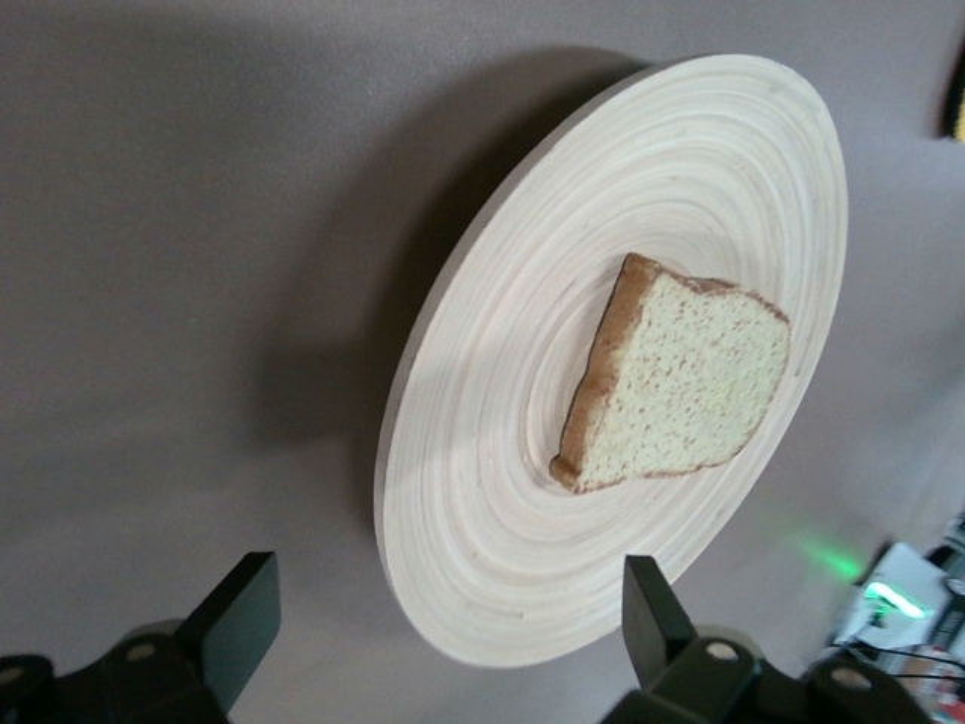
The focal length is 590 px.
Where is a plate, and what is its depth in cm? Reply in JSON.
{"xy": [498, 496], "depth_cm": 27.4}
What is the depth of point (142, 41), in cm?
14.5
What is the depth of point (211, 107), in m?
0.16
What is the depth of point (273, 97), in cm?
16.8
